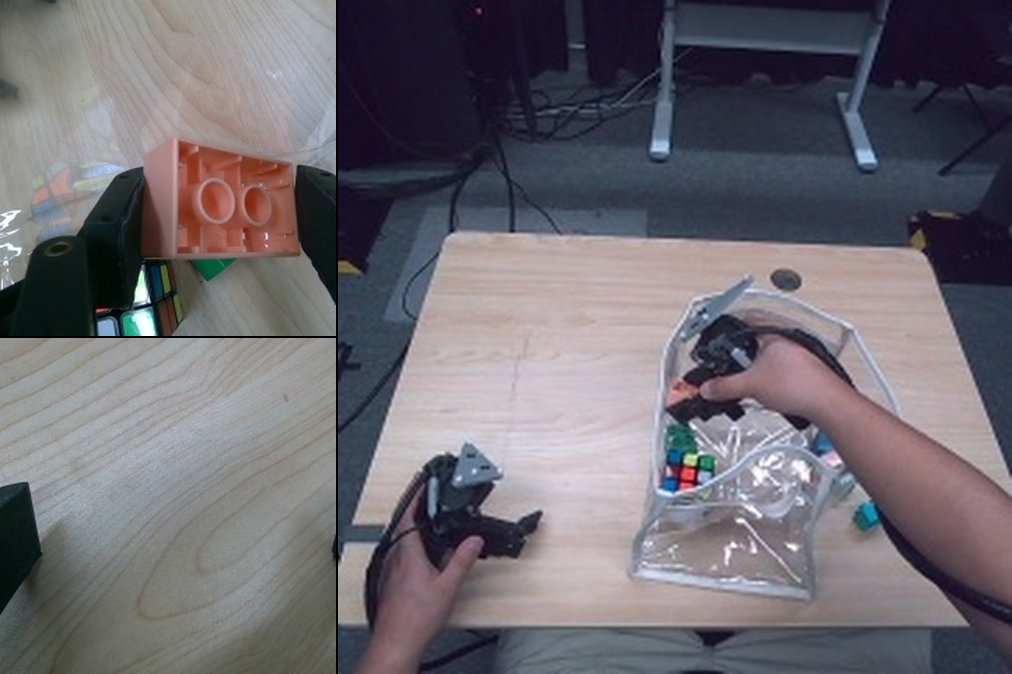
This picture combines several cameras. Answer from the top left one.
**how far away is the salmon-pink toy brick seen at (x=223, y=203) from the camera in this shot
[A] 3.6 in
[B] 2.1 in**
A

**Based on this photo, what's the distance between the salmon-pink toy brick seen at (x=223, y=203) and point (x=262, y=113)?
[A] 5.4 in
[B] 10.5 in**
A

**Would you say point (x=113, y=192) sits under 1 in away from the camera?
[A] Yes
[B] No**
B

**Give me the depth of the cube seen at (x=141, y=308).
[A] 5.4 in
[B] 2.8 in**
A

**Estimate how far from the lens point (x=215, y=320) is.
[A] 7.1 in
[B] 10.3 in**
A

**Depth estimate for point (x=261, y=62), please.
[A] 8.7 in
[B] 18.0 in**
A

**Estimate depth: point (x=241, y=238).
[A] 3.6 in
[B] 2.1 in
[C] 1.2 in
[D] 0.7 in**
A

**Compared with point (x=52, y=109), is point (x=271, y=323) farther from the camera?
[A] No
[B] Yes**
A

